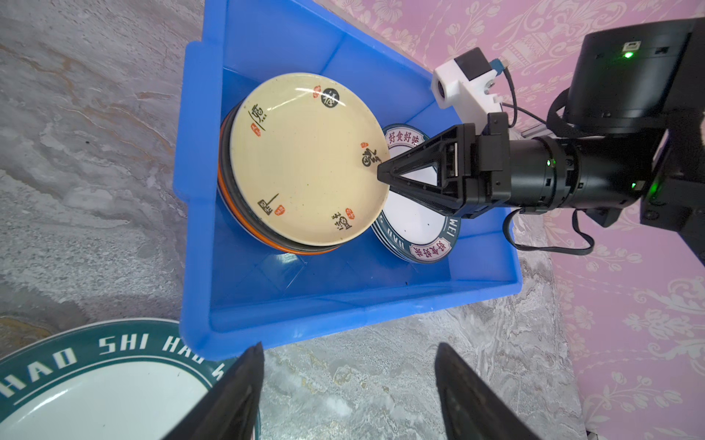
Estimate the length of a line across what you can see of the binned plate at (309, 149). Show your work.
True size ≈ 14.9 cm
Edge pixels: (308, 244), (311, 74)
Size in the image = √((311 - 308)² + (244 - 74)²) = 170 px
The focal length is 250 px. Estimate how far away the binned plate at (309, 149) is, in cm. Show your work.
Depth = focal length × true size / size in the image = 250 × 14.9 / 170 = 21.9 cm
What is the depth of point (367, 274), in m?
0.29
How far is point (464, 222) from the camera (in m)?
0.37
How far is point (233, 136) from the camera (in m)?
0.19
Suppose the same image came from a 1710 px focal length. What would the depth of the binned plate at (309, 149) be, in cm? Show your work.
Depth = focal length × true size / size in the image = 1710 × 14.9 / 170 = 149.9 cm
